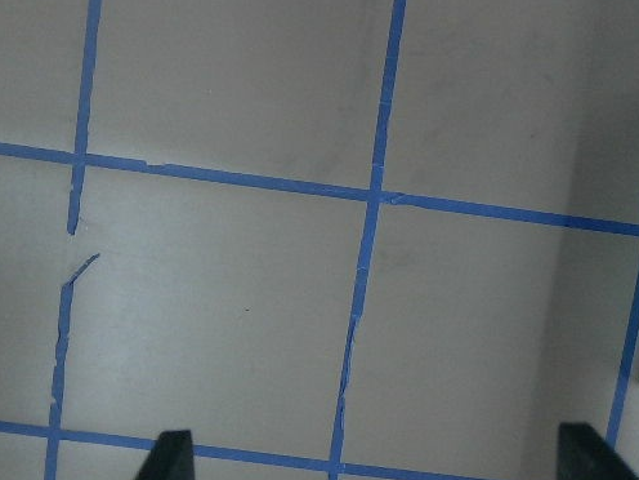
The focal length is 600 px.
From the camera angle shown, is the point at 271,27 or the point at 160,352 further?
the point at 160,352

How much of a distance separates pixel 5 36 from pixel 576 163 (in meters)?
0.48

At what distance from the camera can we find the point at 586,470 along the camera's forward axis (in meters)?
0.13

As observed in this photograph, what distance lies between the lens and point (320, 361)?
521 mm

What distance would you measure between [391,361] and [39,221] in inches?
12.63

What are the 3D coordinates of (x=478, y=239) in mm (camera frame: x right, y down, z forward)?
(135, -1, 507)

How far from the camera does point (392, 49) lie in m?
0.48

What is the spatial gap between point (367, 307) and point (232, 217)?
0.454 feet

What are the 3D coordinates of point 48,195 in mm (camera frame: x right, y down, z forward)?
(-226, -37, 502)

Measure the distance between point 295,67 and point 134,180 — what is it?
163 mm

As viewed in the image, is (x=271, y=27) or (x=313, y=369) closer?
(x=271, y=27)

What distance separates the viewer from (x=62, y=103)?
19.33 inches

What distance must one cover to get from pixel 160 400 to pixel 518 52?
42.2 centimetres

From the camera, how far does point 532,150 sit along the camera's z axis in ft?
1.63

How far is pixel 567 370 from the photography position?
1.716ft

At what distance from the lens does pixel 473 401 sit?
52.7cm

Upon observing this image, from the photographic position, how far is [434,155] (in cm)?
49.7

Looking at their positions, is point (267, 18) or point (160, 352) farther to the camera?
point (160, 352)

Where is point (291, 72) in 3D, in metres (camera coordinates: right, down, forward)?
(-0.023, -0.137, 0.487)

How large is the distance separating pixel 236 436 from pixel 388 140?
288mm

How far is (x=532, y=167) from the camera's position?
49.8cm
